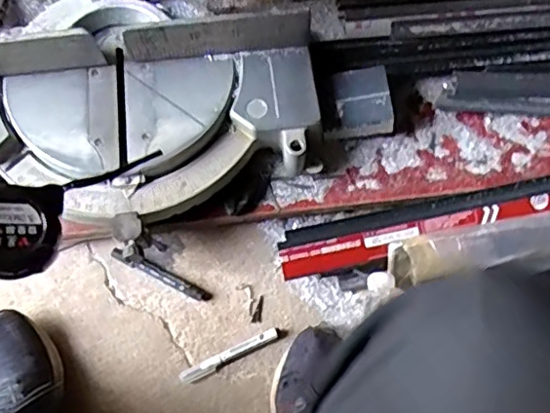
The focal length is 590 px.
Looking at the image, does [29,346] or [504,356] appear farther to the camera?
[29,346]

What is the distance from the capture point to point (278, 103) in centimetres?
70.9

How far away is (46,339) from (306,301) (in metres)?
0.326

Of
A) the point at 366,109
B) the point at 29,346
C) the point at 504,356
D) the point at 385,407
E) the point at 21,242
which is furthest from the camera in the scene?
the point at 366,109

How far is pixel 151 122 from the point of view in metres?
0.702

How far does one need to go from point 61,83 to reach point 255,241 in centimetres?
31.7

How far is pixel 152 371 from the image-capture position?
2.360 feet

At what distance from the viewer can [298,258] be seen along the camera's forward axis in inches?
28.24

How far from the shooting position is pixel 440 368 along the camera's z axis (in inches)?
10.39

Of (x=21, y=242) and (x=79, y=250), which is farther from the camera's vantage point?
(x=79, y=250)

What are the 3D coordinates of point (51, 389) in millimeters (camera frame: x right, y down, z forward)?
(-245, 200, 643)

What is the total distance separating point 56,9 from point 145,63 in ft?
0.548

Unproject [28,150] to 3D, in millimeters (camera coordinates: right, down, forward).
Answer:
(-299, -68, 715)

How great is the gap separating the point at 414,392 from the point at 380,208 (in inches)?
19.79

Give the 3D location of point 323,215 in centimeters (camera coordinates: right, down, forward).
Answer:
(6.4, 1.2, 77.5)

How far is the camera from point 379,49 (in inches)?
31.96

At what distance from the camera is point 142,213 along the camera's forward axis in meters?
0.694

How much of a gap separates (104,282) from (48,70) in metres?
0.276

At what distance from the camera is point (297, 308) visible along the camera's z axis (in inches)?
29.62

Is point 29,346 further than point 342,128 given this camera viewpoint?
No

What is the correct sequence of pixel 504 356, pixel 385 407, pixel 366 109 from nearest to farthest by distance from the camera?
1. pixel 504 356
2. pixel 385 407
3. pixel 366 109

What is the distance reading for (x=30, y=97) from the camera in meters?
0.743

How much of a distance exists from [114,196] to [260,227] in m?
0.193
